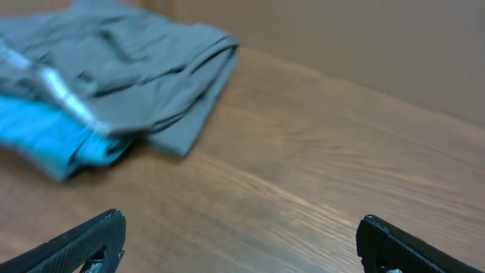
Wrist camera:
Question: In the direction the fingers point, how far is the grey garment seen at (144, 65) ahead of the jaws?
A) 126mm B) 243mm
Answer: B) 243mm

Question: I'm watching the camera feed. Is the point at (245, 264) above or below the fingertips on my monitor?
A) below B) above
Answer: A) below

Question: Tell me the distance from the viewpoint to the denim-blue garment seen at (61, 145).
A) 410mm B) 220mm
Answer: B) 220mm

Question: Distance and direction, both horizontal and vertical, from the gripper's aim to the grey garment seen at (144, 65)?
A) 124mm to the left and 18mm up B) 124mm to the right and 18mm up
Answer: A) 124mm to the left and 18mm up

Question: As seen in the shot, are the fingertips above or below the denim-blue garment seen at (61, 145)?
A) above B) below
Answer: B) below

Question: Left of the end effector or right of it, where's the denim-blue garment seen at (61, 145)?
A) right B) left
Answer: B) left

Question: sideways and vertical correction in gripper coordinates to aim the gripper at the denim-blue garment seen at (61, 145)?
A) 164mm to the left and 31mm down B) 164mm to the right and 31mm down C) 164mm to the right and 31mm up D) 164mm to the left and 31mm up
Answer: A) 164mm to the left and 31mm down

